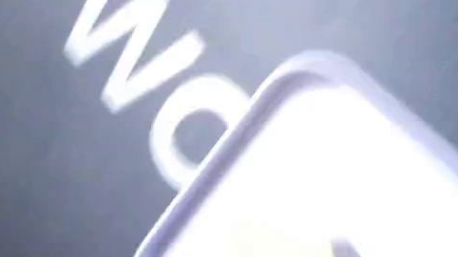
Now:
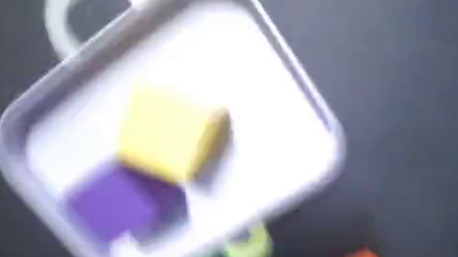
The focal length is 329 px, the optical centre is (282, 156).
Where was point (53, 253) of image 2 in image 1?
out of view
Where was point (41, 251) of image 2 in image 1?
out of view
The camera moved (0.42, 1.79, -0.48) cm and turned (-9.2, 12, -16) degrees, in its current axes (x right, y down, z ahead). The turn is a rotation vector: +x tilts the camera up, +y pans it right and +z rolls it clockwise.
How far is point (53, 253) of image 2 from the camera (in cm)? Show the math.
Match in image 1: out of view, so can't triangulate
Estimated depth ≈ 14.2 cm
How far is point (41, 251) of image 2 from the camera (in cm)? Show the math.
Match in image 1: out of view, so can't triangulate
Estimated depth ≈ 14.2 cm
